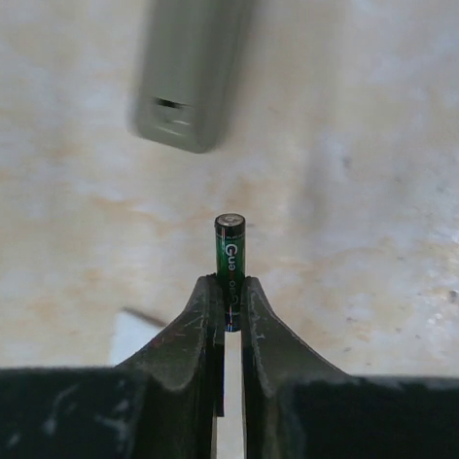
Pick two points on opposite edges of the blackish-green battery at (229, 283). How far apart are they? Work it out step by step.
Physical size ≈ 3.8 cm
Opposite edges: (229, 213), (229, 331)
Size in the image = 331 - 213 = 118 px
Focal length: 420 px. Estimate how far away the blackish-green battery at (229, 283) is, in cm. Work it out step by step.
Distance from the camera = focal length × physical size / size in the image = 420 × 3.8 / 118 = 13.5 cm
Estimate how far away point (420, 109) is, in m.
0.19
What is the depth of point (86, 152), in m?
0.25
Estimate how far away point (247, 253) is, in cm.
23.1
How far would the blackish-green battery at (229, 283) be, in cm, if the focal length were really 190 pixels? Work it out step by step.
Distance from the camera = focal length × physical size / size in the image = 190 × 3.8 / 118 = 6.1 cm
